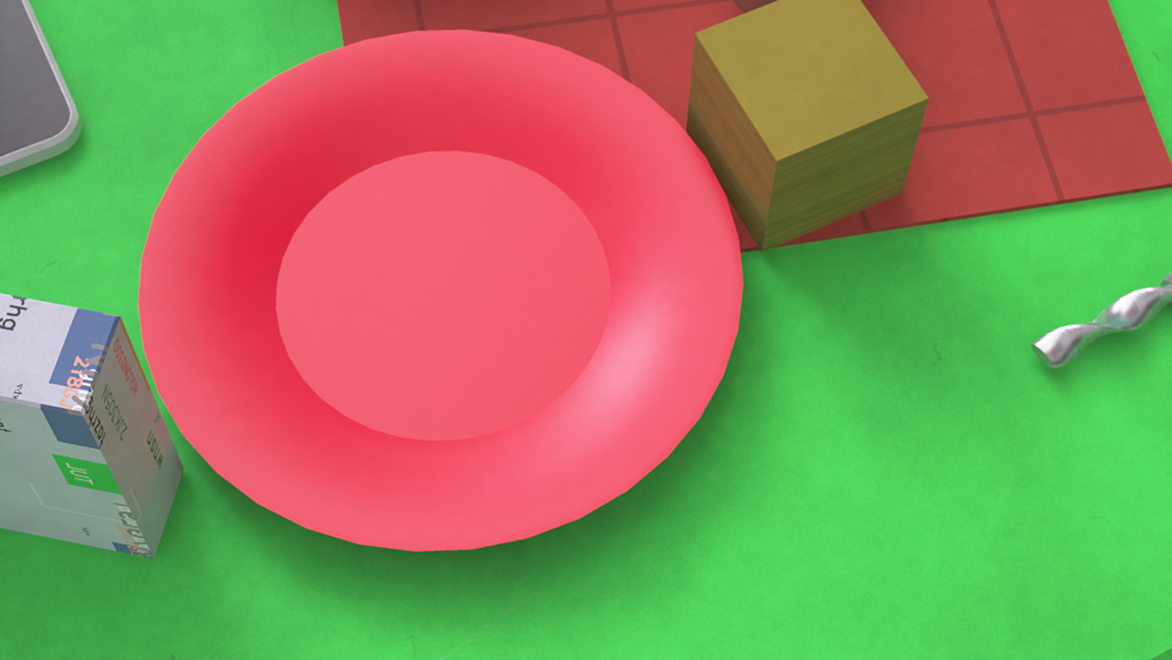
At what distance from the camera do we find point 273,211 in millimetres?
561

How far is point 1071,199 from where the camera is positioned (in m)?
0.575

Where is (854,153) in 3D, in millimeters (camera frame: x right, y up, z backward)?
(75, 49, -540)

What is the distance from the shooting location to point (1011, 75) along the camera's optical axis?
596mm

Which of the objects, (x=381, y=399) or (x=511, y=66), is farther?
(x=511, y=66)

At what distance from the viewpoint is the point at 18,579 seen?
51.6 centimetres

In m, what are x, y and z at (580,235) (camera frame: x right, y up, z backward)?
(-0.002, 0.027, -0.562)

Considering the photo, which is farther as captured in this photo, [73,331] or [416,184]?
[416,184]

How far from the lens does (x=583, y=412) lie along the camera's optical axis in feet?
1.736

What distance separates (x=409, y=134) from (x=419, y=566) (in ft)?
0.440

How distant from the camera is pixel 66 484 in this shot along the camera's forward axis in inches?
19.05

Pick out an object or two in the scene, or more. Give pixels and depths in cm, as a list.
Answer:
- plate [440,290]: 55.3 cm

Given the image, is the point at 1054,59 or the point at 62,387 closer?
the point at 62,387

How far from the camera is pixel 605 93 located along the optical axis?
0.574 meters

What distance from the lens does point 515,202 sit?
1.861 feet

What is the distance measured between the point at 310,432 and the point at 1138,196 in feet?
0.832

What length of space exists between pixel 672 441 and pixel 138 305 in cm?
15.3

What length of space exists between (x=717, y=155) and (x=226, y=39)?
0.160 metres
